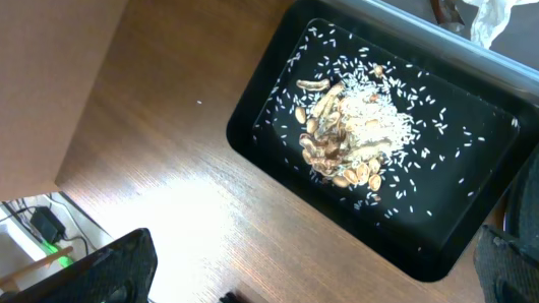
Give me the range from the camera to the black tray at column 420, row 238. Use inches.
Somewhere near 13.4 in.

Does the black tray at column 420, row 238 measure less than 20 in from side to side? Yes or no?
Yes.

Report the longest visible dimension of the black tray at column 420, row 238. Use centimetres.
My estimate is 28.1 cm.

